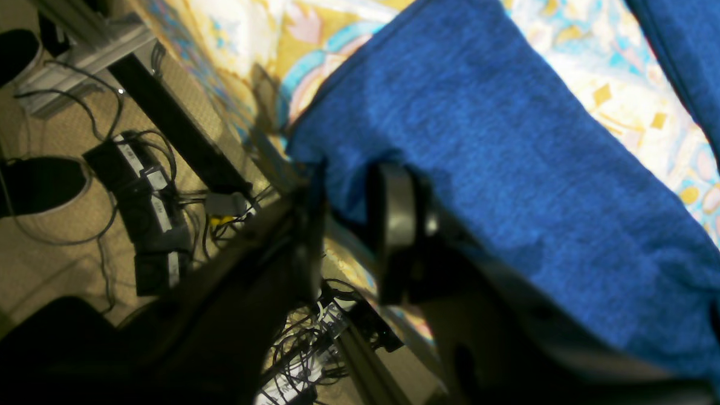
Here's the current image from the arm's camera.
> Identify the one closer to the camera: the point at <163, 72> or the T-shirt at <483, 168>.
The T-shirt at <483, 168> is closest.
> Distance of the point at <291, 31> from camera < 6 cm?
No
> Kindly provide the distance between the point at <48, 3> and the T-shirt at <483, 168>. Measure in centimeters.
They're about 78.3 cm apart.
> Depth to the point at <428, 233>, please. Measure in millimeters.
Maybe 88 mm.
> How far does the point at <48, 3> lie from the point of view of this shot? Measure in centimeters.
I'd estimate 55.1 cm.
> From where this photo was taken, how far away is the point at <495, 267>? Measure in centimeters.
The point at <495, 267> sits about 7.3 cm away.
